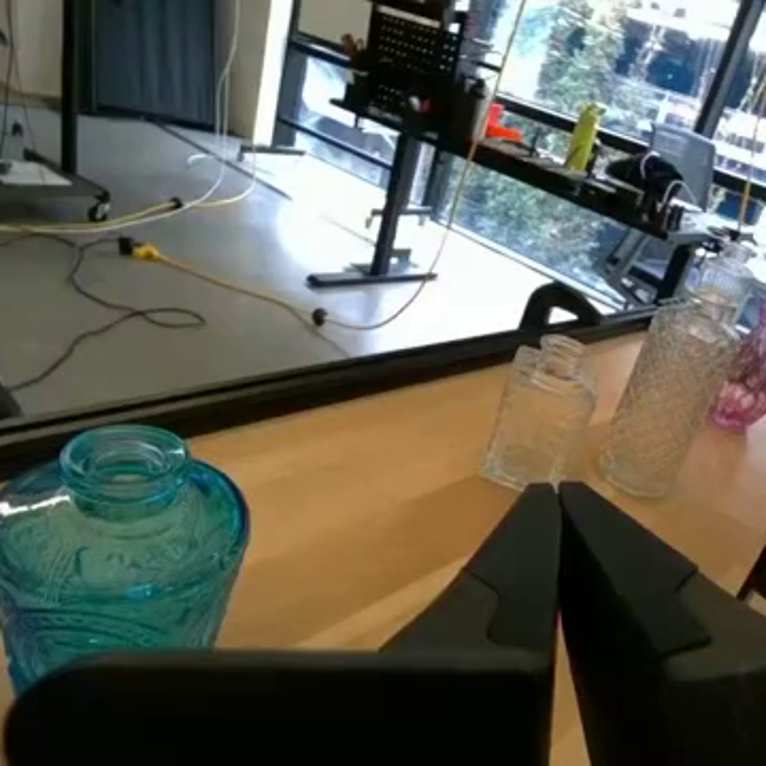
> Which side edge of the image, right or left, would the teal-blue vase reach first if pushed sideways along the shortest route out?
left
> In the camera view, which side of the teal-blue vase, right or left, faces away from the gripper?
left
